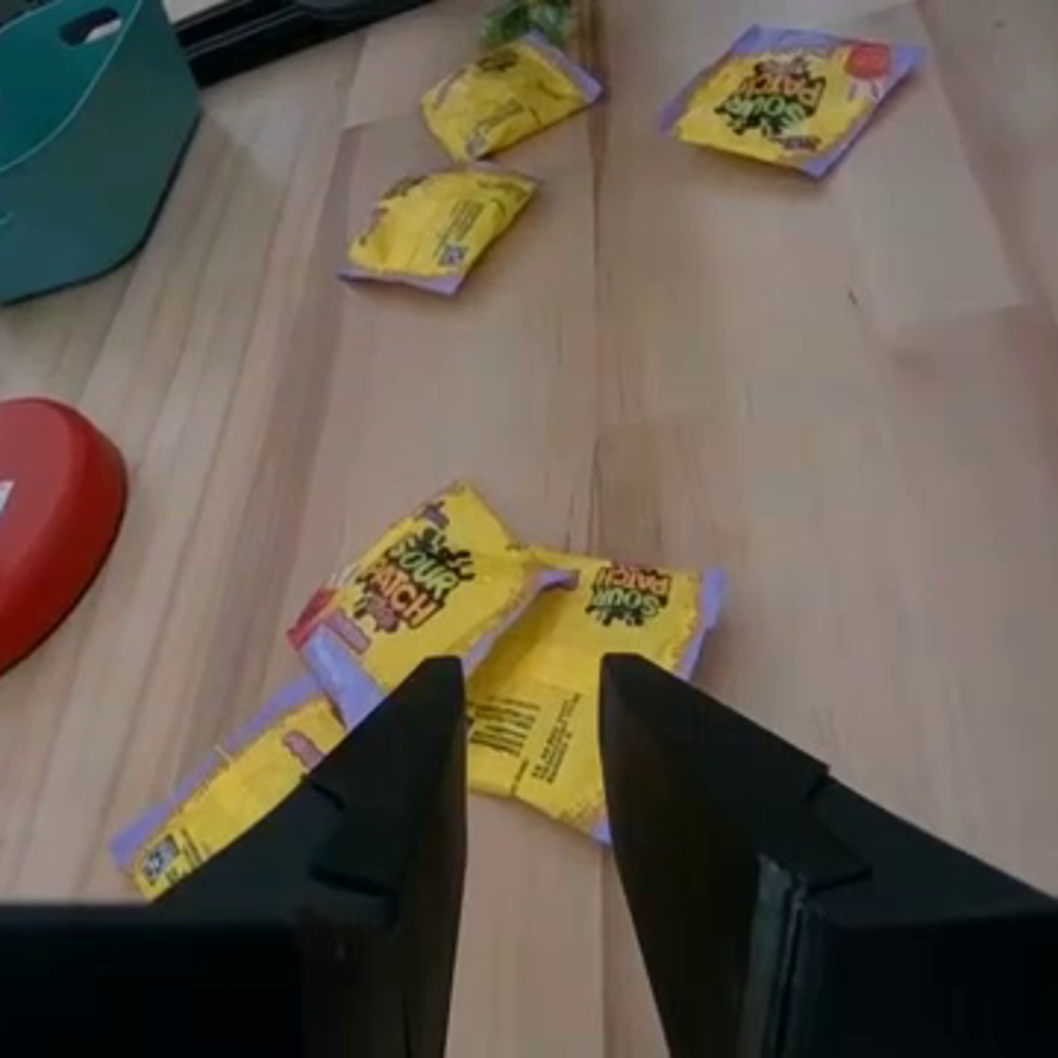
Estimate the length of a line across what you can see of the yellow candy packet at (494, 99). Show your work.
Real size: about 7.4 cm
Endpoints: (433, 130), (573, 60)
Apparent size = sqrt((573 - 433)^2 + (130 - 60)^2) = 157 px
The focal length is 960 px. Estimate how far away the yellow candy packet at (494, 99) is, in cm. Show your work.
Depth = focal length * real size / apparent size = 960 * 7.4 / 157 = 45.2 cm
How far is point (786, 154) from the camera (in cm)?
35.8
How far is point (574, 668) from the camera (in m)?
0.263
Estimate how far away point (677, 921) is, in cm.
8.0
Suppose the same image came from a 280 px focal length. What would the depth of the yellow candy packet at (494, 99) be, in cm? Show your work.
Depth = focal length * real size / apparent size = 280 * 7.4 / 157 = 13.2 cm
